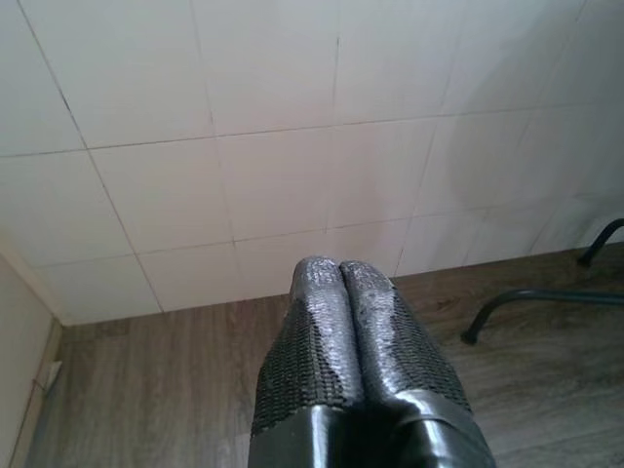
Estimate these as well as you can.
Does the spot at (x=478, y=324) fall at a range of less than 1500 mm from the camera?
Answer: Yep.
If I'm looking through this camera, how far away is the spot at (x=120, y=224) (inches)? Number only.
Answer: 27.7
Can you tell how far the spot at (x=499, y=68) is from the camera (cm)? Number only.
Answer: 64.3
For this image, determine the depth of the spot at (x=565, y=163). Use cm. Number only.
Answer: 83.6
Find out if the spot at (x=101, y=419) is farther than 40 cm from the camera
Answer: Yep.
